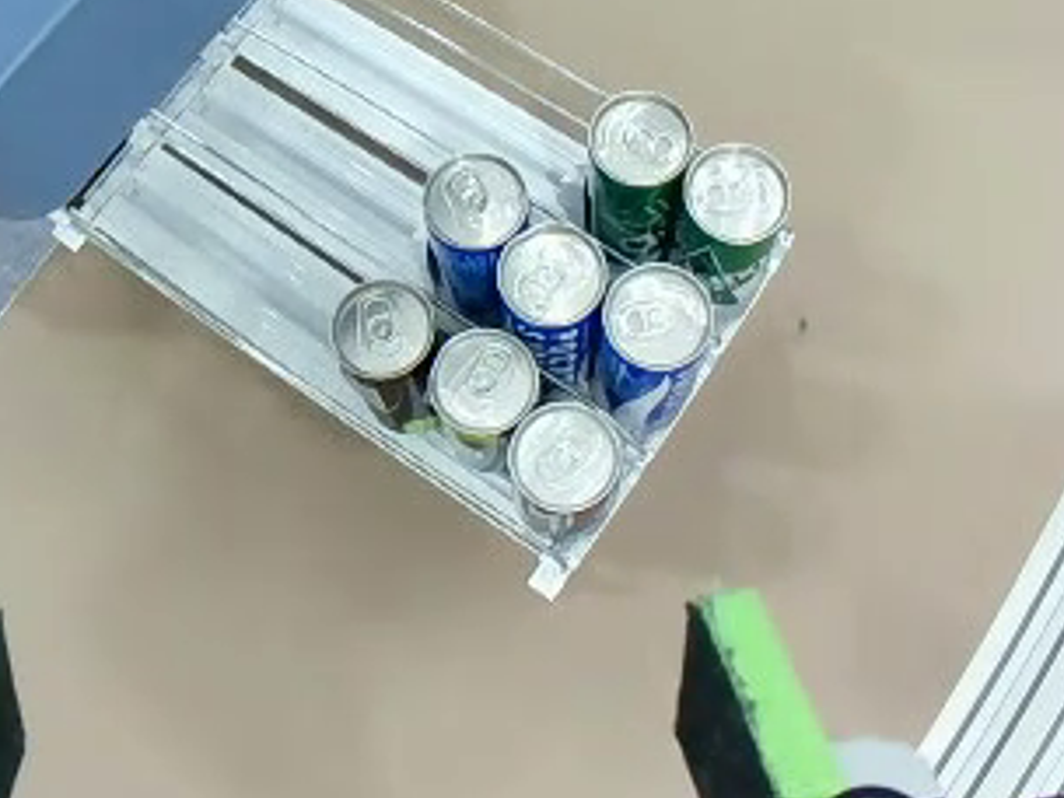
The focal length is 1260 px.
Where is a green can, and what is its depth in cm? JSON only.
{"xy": [740, 187], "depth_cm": 58.5}
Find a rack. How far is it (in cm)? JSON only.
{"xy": [264, 190], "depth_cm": 77.3}
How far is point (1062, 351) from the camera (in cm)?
66.5
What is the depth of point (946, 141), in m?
0.721
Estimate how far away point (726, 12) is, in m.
0.775
